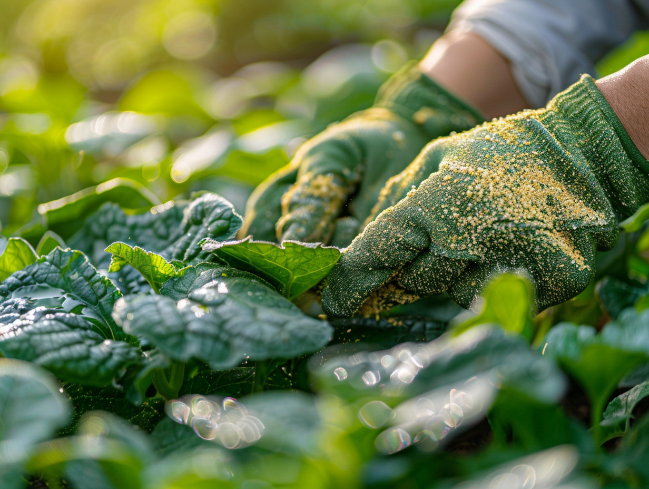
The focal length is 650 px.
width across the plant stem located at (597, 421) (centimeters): 0.5
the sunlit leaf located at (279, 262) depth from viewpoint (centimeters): 36.8
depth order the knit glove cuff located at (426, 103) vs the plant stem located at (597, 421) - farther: knit glove cuff
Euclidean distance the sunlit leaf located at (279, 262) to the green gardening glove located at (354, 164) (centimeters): 16.1
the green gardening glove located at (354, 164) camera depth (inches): 19.8
